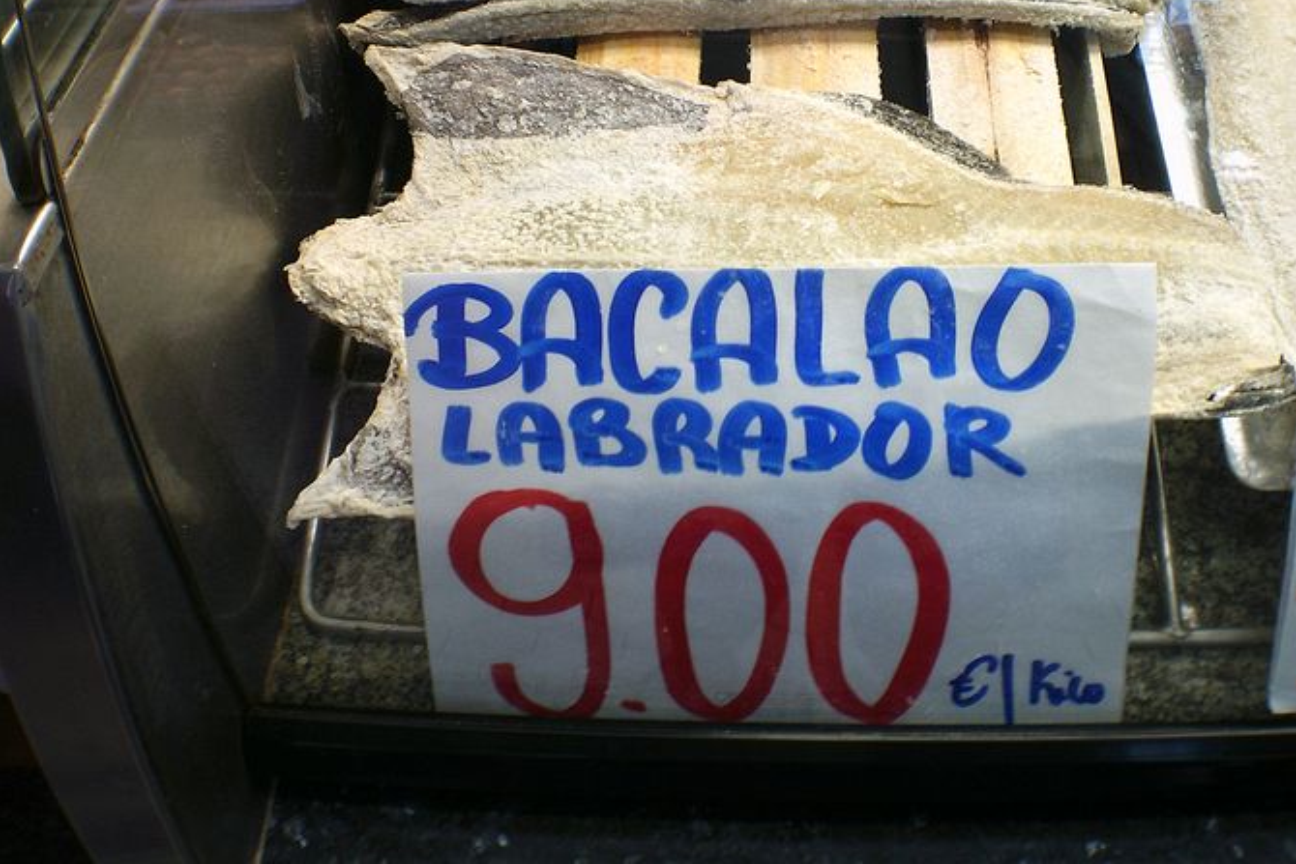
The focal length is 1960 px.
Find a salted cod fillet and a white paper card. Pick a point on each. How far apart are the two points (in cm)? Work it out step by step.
Salted cod fillet: at (730, 207), depth: about 85.8 cm
White paper card: at (782, 491), depth: about 79.3 cm
Gap in the image plane: about 11.9 cm
Depth gap = 85.8 - 79.3 = 6.5 cm
Straight-line distance = sqrt(gap in the image plane^2 + depth gap^2) = sqrt(11.9^2 + 6.5^2) = 13.6 cm
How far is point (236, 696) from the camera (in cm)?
85.4
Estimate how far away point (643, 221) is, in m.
0.850
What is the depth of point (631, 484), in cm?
79.1
